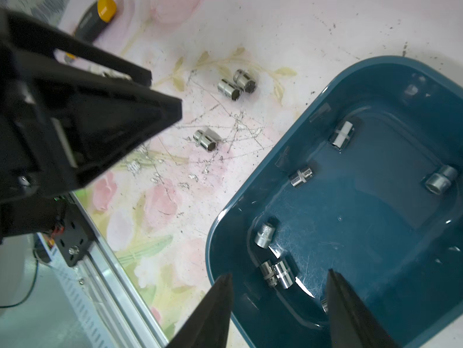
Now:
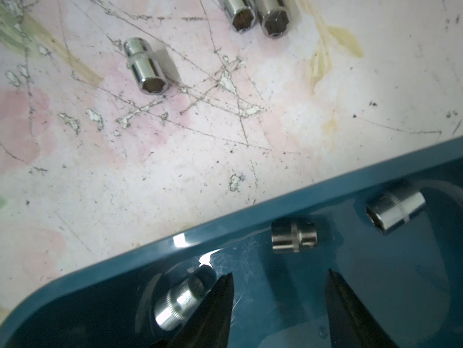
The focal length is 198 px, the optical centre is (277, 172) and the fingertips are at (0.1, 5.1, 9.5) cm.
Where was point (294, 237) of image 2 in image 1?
[300, 175]
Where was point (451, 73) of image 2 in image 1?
[344, 52]
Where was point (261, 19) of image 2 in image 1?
[242, 89]
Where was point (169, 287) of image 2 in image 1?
[256, 231]
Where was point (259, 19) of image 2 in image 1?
[242, 90]
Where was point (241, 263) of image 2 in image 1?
[285, 205]
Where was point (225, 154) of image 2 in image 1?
[255, 158]
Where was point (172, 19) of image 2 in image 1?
[206, 113]
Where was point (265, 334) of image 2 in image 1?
[312, 233]
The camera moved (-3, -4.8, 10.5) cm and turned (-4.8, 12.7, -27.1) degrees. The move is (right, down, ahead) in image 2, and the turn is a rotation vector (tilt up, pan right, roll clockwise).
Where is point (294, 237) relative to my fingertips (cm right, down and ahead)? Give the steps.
Match in image 1: (300, 175)
Lens distortion: small
With the camera's turn undone = (300, 175) rotated by (4.8, -12.7, 27.1) degrees = (258, 159)
Parallax in y = 159 - 237 = -78 px
Pixels from centre = 159 - 172 = -13 px
Depth = (focal length * move down - pixels from centre * move ahead) / parallax = (198 * (-4.8) - (-13) * 10.5) / (-78) = (-950.4 - (-136.5)) / (-78) = -813.9 / (-78) = 10.4 cm
Right of the camera: about 0.9 cm
Down from the camera: about 3.2 cm
From the fingertips = (right, down, depth) - fingertips = (0.9, 3.2, 10.4) - (0.1, 5.1, 9.5) = (0.8, -1.9, 0.9) cm
Between the fingers? no
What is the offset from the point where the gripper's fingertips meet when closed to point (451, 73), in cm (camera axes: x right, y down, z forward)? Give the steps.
Match in image 1: (344, 52)
Lens distortion: small
With the camera's turn undone = (344, 52) rotated by (4.8, -12.7, 27.1) degrees = (350, 72)
Parallax in x = 350 - 451 = -101 px
Pixels from centre = 350 - 277 = 73 px
Depth = (focal length * move right - pixels from centre * move ahead) / parallax = (198 * (-3) - 73 * 10.5) / (-101) = (-594 - 766.5) / (-101) = -1360.5 / (-101) = 13.5 cm
Right of the camera: about 12.0 cm
Down from the camera: about -6.3 cm
From the fingertips = (right, down, depth) - fingertips = (12.0, -6.3, 13.5) - (0.1, 5.1, 9.5) = (11.9, -11.4, 4.0) cm
Between the fingers? no
